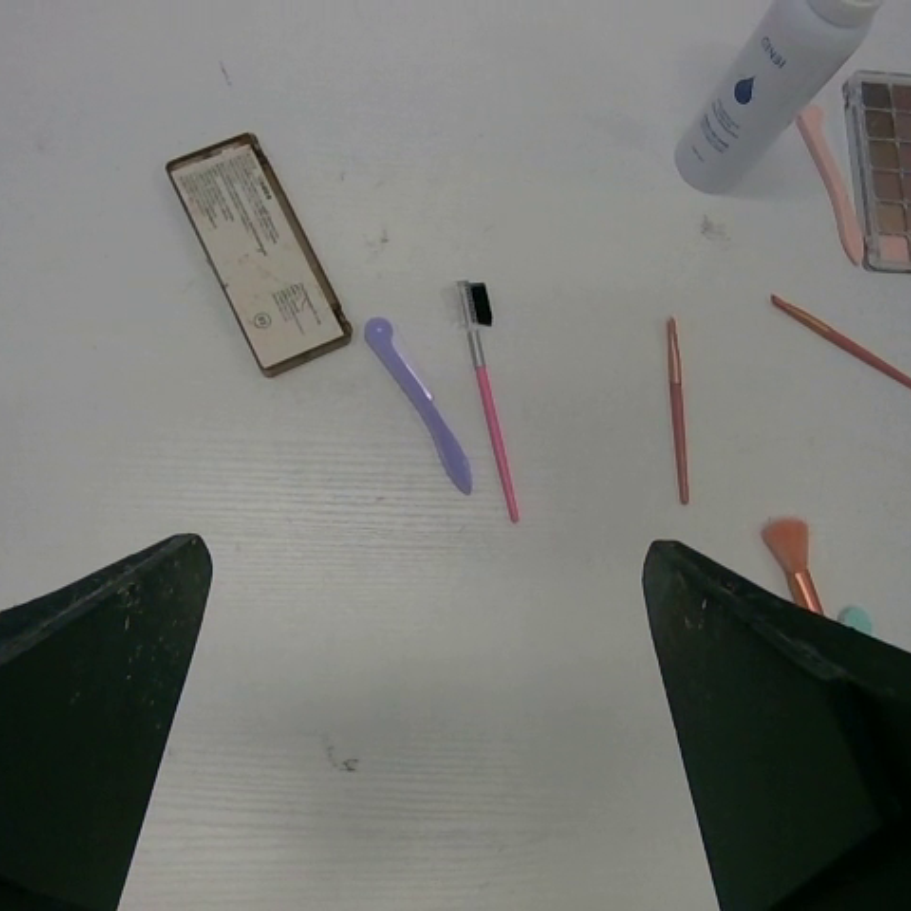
For an arm entering from the left edge of the camera's view, which of the brown palette or the whitish bottle located at (763,95) is first in line?
[A] the whitish bottle [B] the brown palette
[B]
Using clock directions with 12 straight ahead, is the brown palette nearer 3 o'clock or 9 o'clock for someone behind the camera facing the same way?
[A] 9 o'clock [B] 3 o'clock
[A]
After a pan to centre the whitish bottle located at (763,95) that goes twice as far as needed, on which side of centre does the whitish bottle located at (763,95) end up, left or right?
[A] right [B] left
[B]
